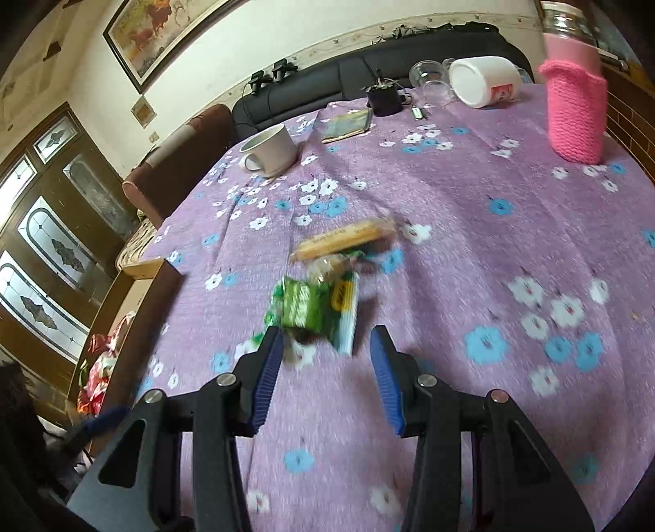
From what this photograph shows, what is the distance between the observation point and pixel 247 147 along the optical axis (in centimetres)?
37.0

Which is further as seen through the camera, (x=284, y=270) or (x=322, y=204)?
(x=322, y=204)

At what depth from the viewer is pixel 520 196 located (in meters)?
0.163

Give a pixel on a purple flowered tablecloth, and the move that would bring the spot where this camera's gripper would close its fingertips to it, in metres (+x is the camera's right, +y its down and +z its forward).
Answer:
[470, 253], offset (0.101, -0.048, 0.027)

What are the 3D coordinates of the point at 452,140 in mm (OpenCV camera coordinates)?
(153, -156, 247)

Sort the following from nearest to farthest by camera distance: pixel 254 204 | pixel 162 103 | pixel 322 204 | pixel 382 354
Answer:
pixel 382 354 → pixel 322 204 → pixel 254 204 → pixel 162 103

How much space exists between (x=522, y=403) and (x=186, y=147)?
5.658 feet

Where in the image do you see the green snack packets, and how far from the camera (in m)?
[315, 305], 0.151 m

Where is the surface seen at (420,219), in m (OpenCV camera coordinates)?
(0.078, -0.043, 0.196)

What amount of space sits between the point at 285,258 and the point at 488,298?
0.175 metres

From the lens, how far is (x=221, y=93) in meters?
1.433

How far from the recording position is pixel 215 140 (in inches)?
56.90

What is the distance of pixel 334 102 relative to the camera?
1.610 ft

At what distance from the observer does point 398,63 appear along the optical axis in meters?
0.903

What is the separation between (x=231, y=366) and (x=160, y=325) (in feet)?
0.514

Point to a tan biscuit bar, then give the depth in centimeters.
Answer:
(348, 239), 19.3 centimeters

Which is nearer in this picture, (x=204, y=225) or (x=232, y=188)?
(x=204, y=225)

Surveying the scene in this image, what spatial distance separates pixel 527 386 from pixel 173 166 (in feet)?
5.371

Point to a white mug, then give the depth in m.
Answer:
(272, 149), 0.341 m

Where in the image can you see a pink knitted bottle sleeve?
(575, 110)

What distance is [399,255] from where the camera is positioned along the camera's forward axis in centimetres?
18.3

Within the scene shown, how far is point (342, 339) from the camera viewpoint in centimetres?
15.2
